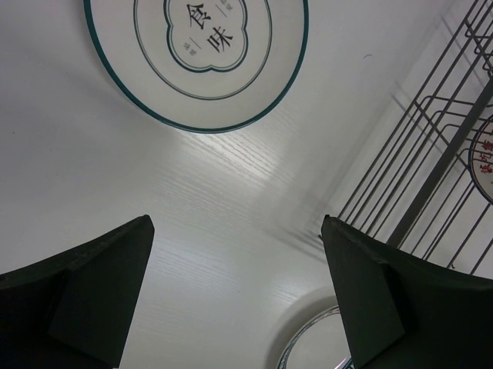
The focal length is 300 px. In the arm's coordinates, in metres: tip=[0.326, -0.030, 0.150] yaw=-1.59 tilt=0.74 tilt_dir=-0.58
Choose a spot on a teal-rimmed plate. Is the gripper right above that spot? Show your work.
Teal-rimmed plate: pixel (206, 65)
Spot straight below the gripper: (172, 168)
Offset right in the image ≈ 0.033 m
Offset up in the image ≈ 0.088 m
Image right, in the arm's axes = (cos(yaw), sin(yaw)) = (cos(-1.59), sin(-1.59)) = (-0.019, -1.000)
Image up, in the arm's axes = (-sin(yaw), cos(yaw)) = (1.000, -0.019)
Move = offset right × image right + offset up × image up = 0.033 × (-0.019, -1.000) + 0.088 × (1.000, -0.019) = (0.087, -0.035) m
New position = tip + move = (0.326, -0.030) + (0.087, -0.035) = (0.413, -0.065) m
Length of the move = √(0.087² + (-0.035)²) = 0.094 m
Lined up (within 0.02 m)? 0.094 ≥ 0.02, so no
